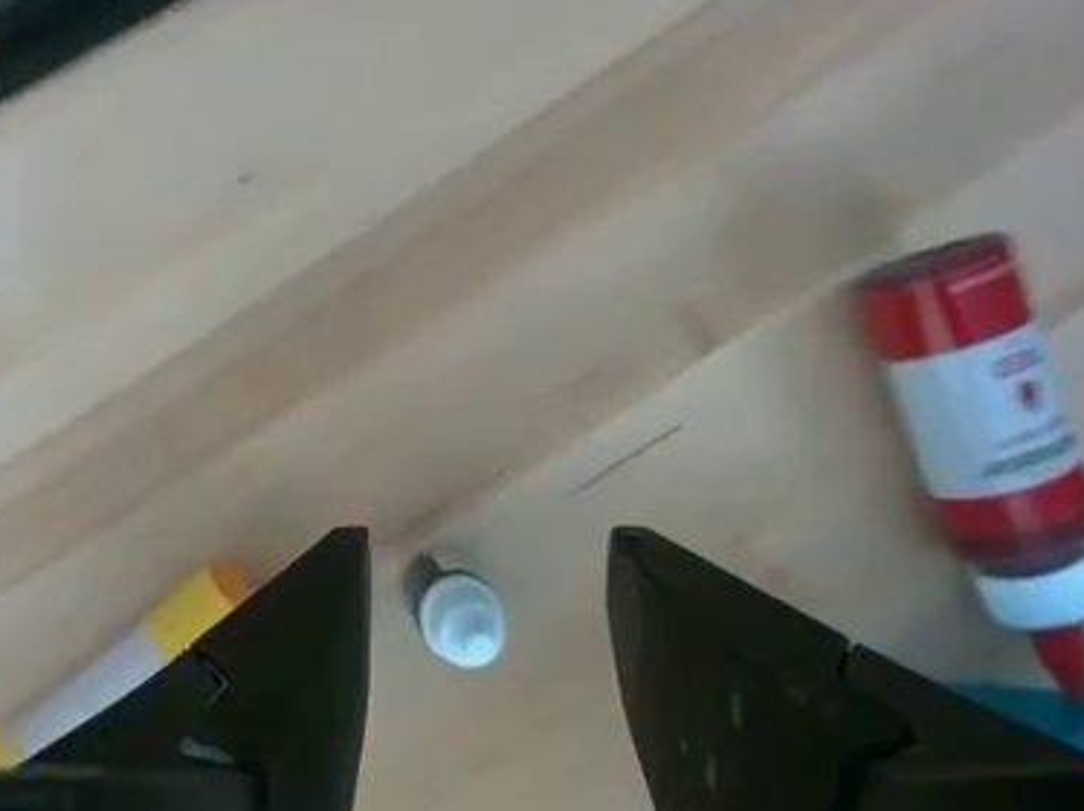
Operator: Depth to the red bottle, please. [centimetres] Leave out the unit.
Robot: 21.7
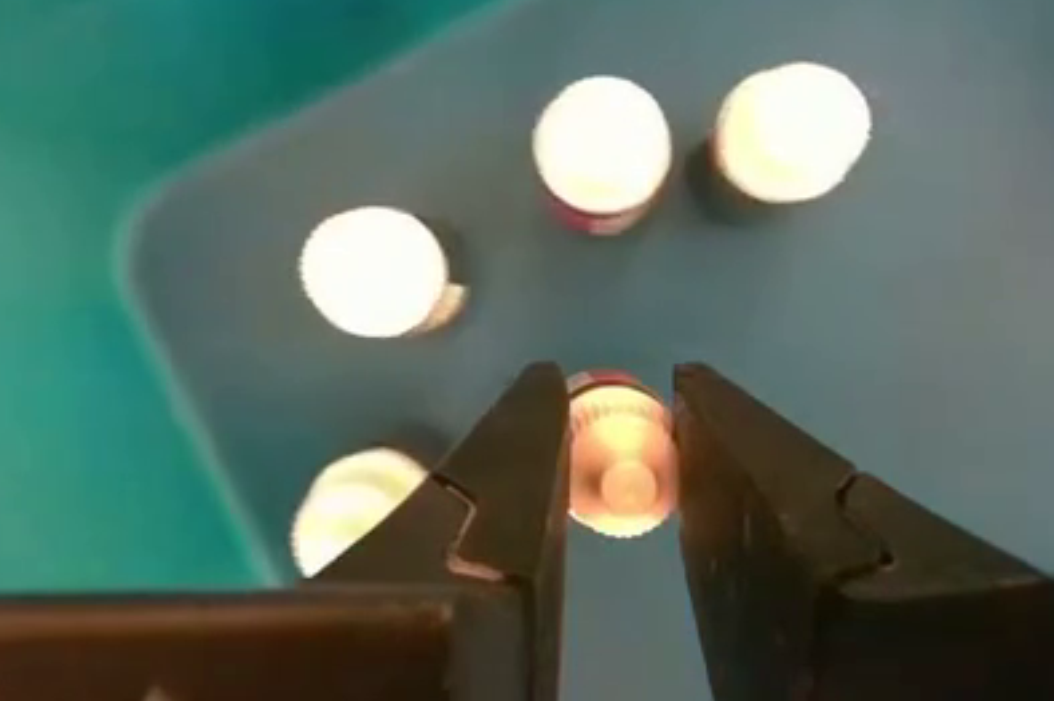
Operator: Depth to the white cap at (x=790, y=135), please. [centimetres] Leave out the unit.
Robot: 11.2
